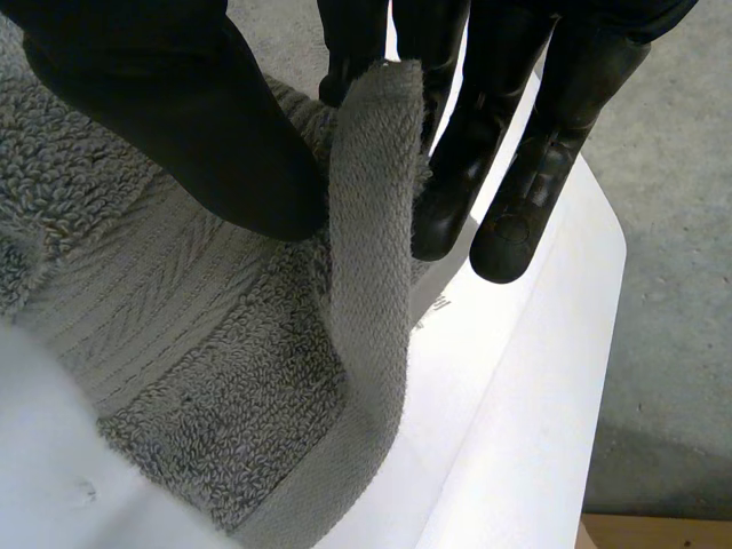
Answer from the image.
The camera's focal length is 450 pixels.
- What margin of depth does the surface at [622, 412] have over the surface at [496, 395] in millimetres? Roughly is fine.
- by 509 millimetres
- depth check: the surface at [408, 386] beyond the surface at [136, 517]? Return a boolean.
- true
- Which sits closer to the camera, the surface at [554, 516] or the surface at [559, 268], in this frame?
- The surface at [554, 516].
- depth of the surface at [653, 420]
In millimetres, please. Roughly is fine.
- 769 millimetres or so.
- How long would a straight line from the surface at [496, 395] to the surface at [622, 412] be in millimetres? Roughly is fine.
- About 657 millimetres.
